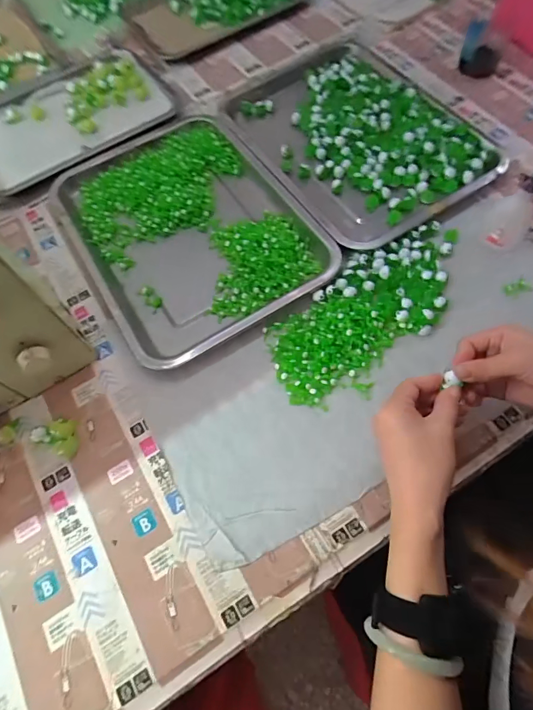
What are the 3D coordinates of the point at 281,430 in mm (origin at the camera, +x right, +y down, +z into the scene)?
(15, 76, 401)

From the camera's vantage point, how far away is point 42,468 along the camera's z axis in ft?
1.32

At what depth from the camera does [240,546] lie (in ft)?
1.17

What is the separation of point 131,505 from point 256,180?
16.83 inches

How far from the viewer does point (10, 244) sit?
541 millimetres

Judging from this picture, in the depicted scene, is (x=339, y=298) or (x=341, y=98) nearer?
(x=339, y=298)

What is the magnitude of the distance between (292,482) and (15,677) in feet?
0.91

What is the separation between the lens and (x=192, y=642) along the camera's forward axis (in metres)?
0.33

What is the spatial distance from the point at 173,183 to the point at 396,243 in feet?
1.02

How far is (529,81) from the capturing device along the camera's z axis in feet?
1.98

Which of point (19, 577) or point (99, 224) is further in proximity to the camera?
point (99, 224)

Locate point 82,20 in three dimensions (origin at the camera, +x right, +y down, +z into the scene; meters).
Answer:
(-0.349, -0.635, 0.759)

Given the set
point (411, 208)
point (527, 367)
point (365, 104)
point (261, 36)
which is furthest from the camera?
point (261, 36)

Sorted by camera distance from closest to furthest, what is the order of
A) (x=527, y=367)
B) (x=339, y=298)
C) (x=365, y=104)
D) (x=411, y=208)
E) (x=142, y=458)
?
(x=527, y=367) → (x=142, y=458) → (x=339, y=298) → (x=411, y=208) → (x=365, y=104)

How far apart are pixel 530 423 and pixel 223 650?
1.151ft

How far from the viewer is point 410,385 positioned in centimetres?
33.7

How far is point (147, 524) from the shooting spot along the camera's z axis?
1.218 ft

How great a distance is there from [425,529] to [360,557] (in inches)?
3.86

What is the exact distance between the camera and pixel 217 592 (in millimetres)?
344

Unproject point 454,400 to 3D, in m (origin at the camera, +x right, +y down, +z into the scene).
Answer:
(0.154, 0.037, 0.328)

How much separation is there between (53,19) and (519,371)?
1.02 m

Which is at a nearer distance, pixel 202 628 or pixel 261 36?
pixel 202 628

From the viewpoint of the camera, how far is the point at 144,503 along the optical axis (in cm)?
37.9
